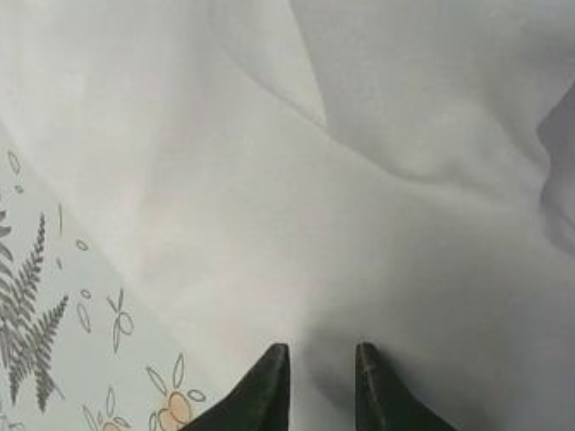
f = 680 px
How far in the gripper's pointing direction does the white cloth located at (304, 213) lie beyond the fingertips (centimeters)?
2.8
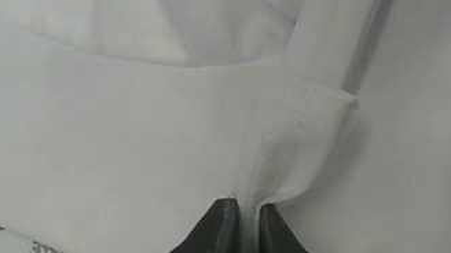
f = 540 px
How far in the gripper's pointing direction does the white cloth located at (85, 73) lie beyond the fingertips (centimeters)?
8.8
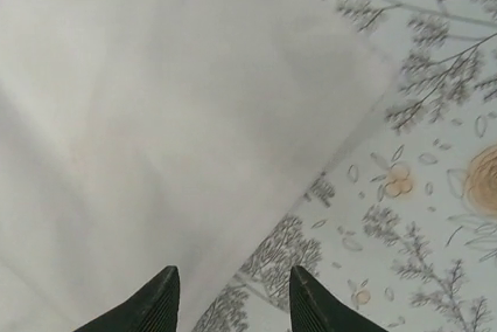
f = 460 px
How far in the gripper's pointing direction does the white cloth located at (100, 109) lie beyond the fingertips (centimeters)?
11.0
